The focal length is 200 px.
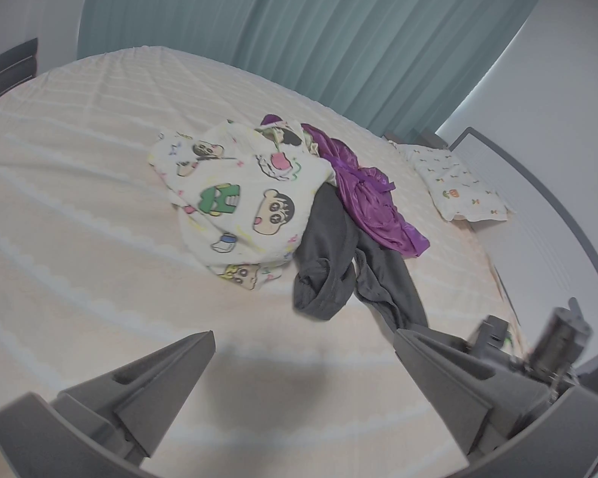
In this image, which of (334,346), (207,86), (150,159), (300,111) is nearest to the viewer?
(334,346)

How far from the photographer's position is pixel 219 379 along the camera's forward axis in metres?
0.136

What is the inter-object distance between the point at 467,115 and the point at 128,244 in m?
1.858

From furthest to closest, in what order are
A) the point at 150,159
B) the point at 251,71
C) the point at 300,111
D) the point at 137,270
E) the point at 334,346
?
the point at 251,71, the point at 300,111, the point at 150,159, the point at 334,346, the point at 137,270

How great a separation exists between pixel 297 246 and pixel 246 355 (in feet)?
0.384

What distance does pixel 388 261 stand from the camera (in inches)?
12.28

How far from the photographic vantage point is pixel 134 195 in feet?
0.634

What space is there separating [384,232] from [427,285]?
0.548 feet

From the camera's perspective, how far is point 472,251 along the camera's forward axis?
66.8 cm

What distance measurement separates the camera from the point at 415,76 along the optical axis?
1.025m

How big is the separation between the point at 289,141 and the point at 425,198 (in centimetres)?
71.5

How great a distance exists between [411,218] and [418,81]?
134.2 centimetres

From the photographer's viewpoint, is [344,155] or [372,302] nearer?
[372,302]

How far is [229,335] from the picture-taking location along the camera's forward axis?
0.163 m

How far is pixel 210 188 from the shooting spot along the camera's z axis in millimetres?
204

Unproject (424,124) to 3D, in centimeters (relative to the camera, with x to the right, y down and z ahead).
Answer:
(103.3, -95.1, 130.1)

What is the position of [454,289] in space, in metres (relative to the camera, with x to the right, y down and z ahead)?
(0.382, 0.126, 0.395)

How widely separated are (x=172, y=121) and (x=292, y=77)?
4.040 ft

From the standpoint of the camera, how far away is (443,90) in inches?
41.40

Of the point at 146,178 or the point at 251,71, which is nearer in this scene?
the point at 146,178

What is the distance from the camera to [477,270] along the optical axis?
1.869 feet

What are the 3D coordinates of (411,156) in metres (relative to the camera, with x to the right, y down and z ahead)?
(0.633, -0.466, 0.957)

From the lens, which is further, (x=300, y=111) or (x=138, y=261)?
(x=300, y=111)
